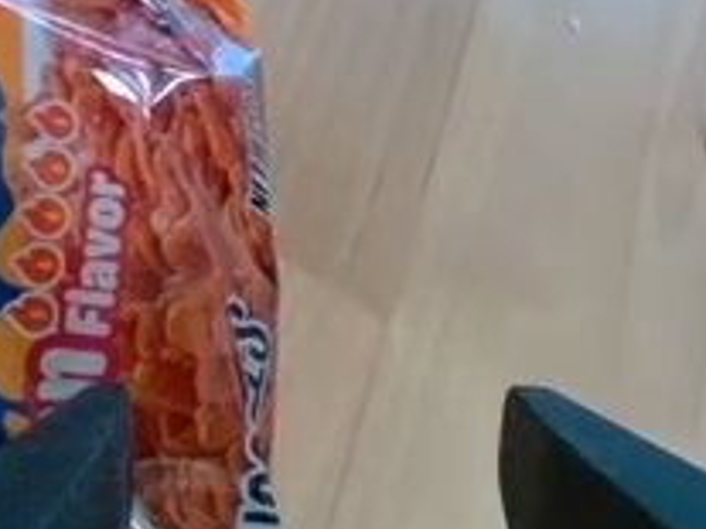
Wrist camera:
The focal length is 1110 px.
Depth to the spot at (x=376, y=145), please. (Unit: millimeters) Number only.
Answer:
201
Depth to the spot at (x=325, y=506), please. (Unit: millimeters) Number only.
Answer:
169
Depth to the spot at (x=370, y=100), please. (Unit: millimeters) Number only.
Answer:
204
Depth to the spot at (x=356, y=390), please. (Unit: millimeters) Number only.
Answer:
180
Depth to the spot at (x=318, y=69), please. (Unit: millimeters) Number only.
Answer:
199
Depth to the spot at (x=687, y=353), please. (Unit: millimeters) Number only.
Answer:
232
Give the depth of the spot at (x=639, y=25) relative to the camera. (Unit: millimeters) Number only.
Answer:
263
